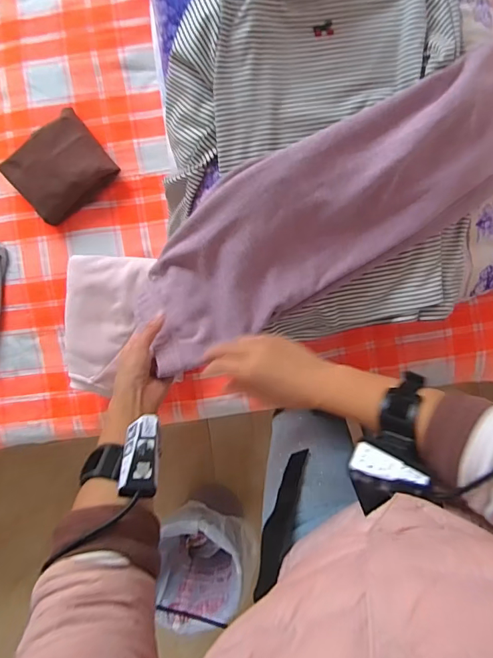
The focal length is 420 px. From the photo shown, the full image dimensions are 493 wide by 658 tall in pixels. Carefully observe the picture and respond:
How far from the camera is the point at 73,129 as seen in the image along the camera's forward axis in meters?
0.751

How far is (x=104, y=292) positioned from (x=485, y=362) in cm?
69.9

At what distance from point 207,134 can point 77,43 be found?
0.441 m

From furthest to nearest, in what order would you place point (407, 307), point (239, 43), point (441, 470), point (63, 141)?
point (63, 141) → point (407, 307) → point (239, 43) → point (441, 470)

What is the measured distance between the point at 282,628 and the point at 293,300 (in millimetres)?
393

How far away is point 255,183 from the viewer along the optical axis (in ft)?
1.658

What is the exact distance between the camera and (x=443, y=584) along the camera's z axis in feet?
0.686

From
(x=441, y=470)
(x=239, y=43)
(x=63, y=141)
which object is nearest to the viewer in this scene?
(x=441, y=470)

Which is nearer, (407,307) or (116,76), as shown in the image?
(407,307)

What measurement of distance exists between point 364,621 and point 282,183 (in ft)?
1.419

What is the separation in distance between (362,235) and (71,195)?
534 mm

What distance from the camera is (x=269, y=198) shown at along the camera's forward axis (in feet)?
1.693

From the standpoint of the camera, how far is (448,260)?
0.576 meters

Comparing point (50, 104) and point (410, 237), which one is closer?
point (410, 237)

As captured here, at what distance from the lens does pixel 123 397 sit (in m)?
0.512

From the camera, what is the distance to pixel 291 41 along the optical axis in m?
0.493

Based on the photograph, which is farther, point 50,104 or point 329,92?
point 50,104

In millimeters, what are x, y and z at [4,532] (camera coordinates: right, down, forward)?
(-780, 626, 1631)

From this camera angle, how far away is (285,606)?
24.9 cm

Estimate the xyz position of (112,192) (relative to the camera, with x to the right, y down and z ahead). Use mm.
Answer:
(-252, -275, 798)

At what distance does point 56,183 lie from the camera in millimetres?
750

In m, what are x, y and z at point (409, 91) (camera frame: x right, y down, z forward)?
(0.212, -0.310, 0.474)

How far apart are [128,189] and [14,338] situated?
15.08 inches
